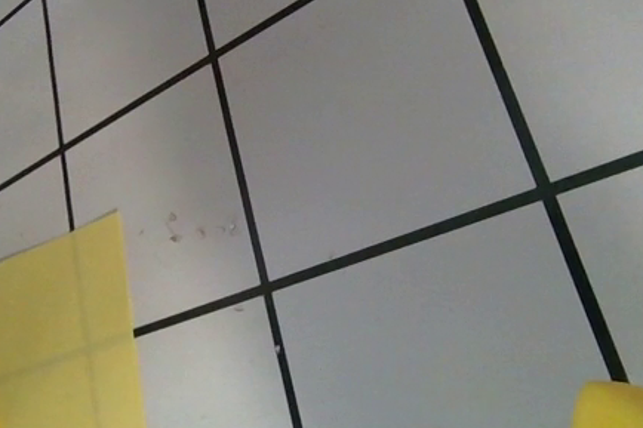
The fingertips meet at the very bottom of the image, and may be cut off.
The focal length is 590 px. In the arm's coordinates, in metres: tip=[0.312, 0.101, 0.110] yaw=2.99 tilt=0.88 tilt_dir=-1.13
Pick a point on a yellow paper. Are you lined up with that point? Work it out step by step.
Yellow paper: at (33, 332)
Going straight down, the gripper lands at: (464, 382)
Offset right in the picture ≈ -0.206 m
Offset up in the picture ≈ 0.019 m
Picture right, in the arm's axes = (cos(yaw), sin(yaw)) = (cos(2.99), sin(2.99)) = (-0.989, 0.151)
Picture up, in the arm's axes = (-sin(yaw), cos(yaw)) = (-0.151, -0.989)
Move = offset right * picture right + offset up * picture up = -0.206 * (-0.989, 0.151) + 0.019 * (-0.151, -0.989) = (0.201, -0.050) m
New position = tip + move = (0.312, 0.101) + (0.201, -0.050) = (0.513, 0.051) m
Distance to move = sqrt(0.201^2 + (-0.050)^2) = 0.207 m
Lined up (within 0.02 m)? 0.207 >= 0.02, so no
